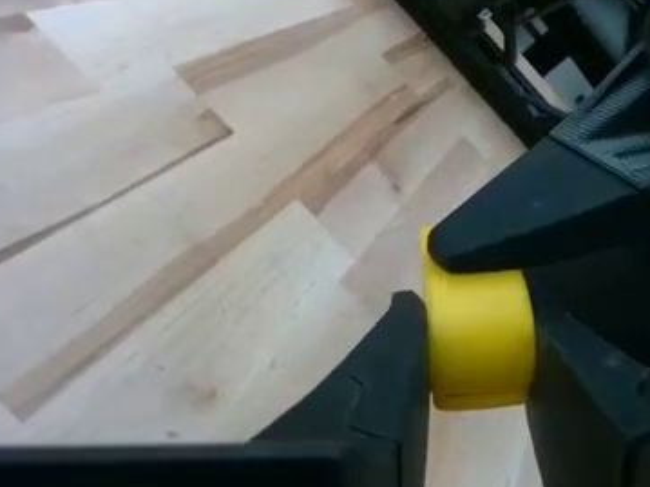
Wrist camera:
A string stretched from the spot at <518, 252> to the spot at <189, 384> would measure 15 centimeters.
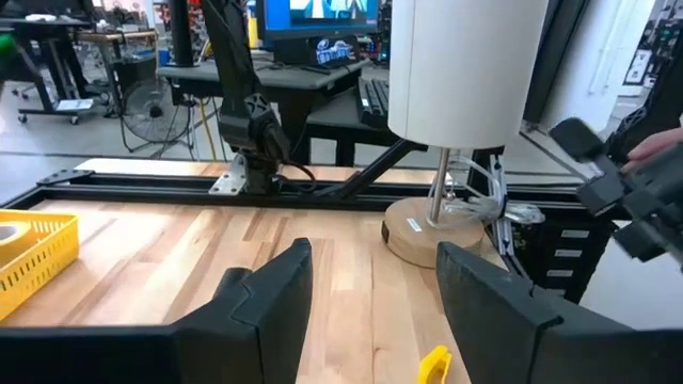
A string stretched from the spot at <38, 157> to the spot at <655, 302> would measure 413 centimeters.
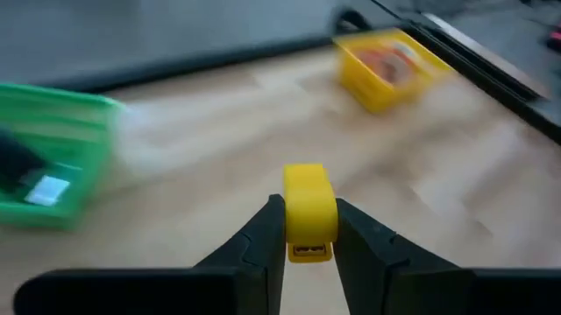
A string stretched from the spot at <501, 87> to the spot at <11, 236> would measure 72 centimeters.
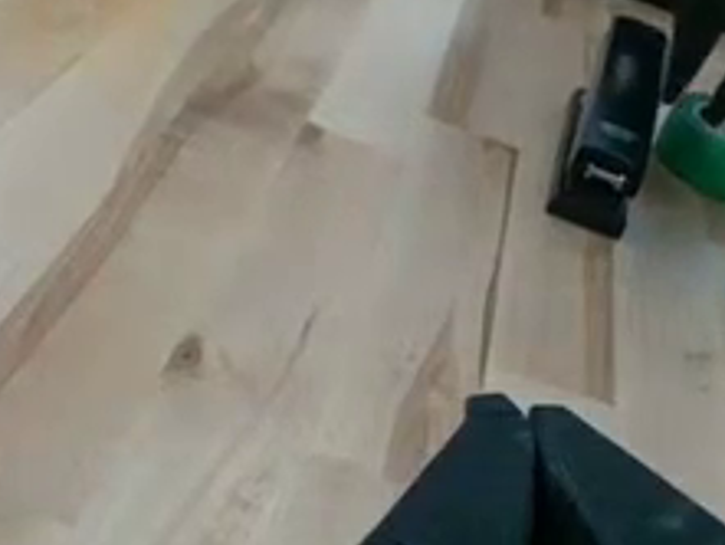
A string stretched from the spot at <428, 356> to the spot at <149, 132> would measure 13 centimeters.
